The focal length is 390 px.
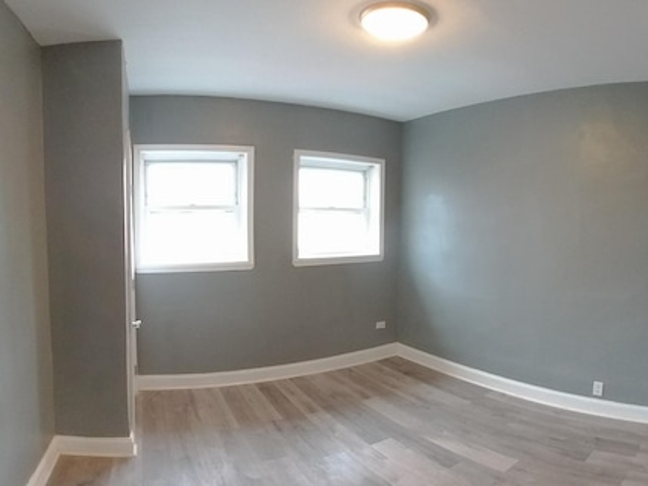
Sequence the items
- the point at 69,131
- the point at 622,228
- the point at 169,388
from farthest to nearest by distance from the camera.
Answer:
the point at 169,388 → the point at 622,228 → the point at 69,131

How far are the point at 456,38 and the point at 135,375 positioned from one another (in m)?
3.33

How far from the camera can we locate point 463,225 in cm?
361

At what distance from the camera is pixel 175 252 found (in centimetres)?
341

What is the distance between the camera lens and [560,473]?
7.13 ft

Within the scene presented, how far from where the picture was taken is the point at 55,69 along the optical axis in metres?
2.20

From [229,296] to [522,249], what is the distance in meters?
2.53

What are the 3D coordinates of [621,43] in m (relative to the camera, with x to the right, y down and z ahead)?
(1.65, -1.11, 2.12)

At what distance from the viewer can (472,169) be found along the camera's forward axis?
3.53 metres

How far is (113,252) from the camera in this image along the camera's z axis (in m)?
2.27

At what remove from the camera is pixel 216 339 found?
3385mm

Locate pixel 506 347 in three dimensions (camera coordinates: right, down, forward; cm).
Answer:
(157, 89, 332)

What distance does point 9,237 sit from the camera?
185cm

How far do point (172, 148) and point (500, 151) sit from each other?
2768 millimetres

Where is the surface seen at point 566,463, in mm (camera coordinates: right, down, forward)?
(1430, 1300, 2260)

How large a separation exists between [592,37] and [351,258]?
2.52 meters

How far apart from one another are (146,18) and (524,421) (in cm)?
345

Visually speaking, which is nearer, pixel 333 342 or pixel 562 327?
pixel 562 327

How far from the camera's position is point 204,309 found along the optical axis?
3.36 m

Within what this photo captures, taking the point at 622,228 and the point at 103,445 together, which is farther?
the point at 622,228

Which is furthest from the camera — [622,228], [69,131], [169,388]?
[169,388]

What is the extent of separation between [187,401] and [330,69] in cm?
270

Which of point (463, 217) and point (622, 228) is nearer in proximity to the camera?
point (622, 228)
